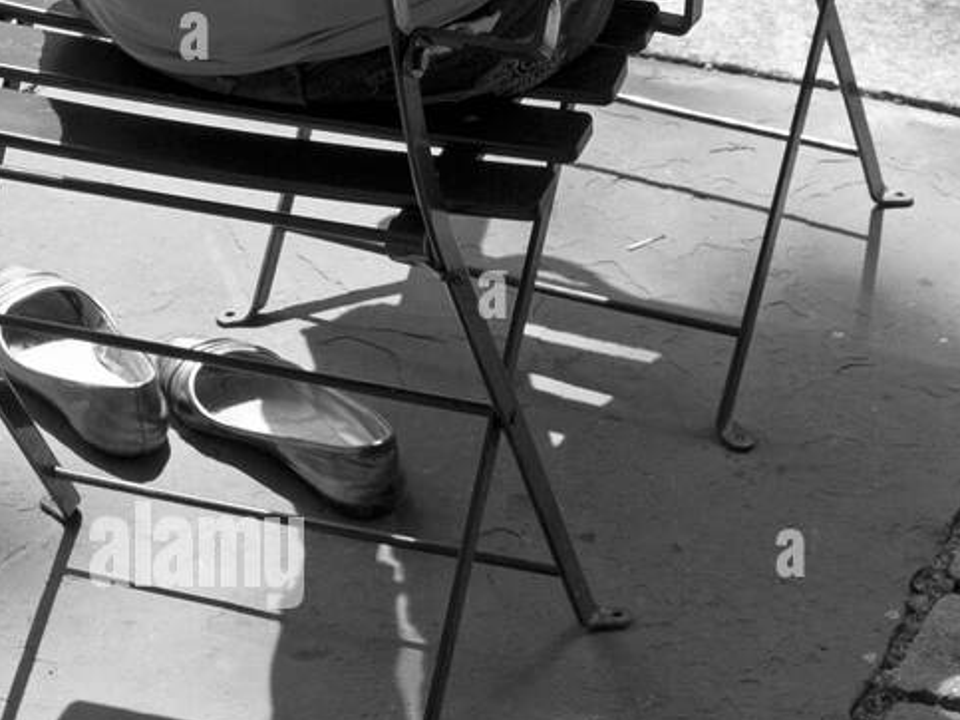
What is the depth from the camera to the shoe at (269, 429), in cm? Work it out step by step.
Edges: (162, 363), (400, 483)
Real size parallel to the image plane ≈ 30.2 cm
Size in the image = √((400 - 162)² + (483 - 363)²) = 267 px
Focal length ≈ 2900 px
Depth = focal length · real size / size in the image = 2900 · 30.2 / 267 = 328.0 cm
